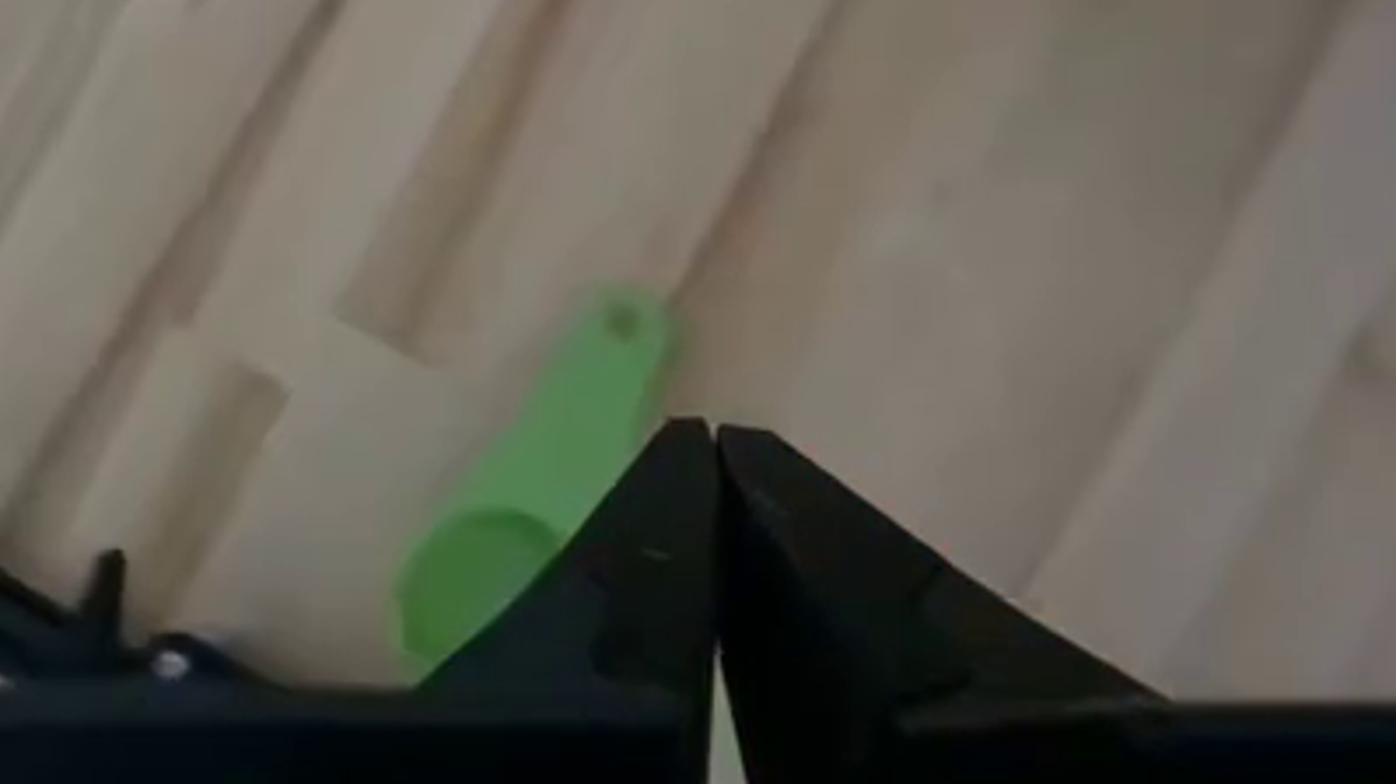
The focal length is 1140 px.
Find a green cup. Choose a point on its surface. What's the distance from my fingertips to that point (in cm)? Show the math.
Where the fingertips would meet: pixel (729, 483), depth ≈ 11.0 cm
Green cup: pixel (530, 505), depth ≈ 32.8 cm
Forward = object depth - fingertip depth = 32.8 - 11.0 = 21.8 cm
Right of the fingertips ≈ -3.7 cm
Down from the fingertips ≈ 4.5 cm
Total distance = √(forward² + right² + down²) = √(21.8² + (-3.7)² + 4.5²) = 22.6 cm
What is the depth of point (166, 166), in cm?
37.1
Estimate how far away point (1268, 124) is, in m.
0.339
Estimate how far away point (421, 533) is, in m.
0.361
